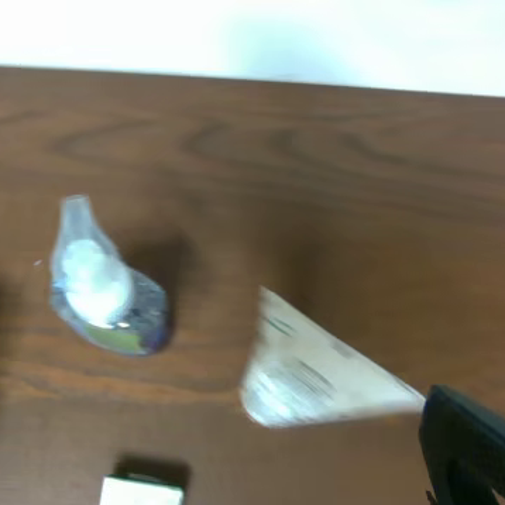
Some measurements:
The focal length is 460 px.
[INFO] lateral move to align with the small bottle (cm; count right as positive): -5
[INFO] jaw tips to the small bottle forward along the tool axis (cm): 17
